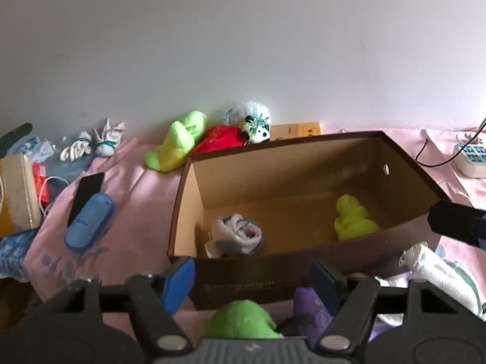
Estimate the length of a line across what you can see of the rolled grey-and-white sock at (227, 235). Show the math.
Real span ≈ 7.3 cm
Endpoints: (209, 237), (262, 232)
Span in the image = √((262 - 209)² + (237 - 232)²) = 53 px
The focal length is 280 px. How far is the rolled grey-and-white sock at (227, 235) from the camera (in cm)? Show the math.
Depth = focal length × real span / span in the image = 280 × 7.3 / 53 = 38.6 cm
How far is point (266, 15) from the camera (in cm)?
53.2
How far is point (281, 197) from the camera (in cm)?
47.6
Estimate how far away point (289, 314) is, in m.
0.302
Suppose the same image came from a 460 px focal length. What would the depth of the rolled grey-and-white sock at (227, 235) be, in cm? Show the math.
Depth = focal length × real span / span in the image = 460 × 7.3 / 53 = 63.4 cm
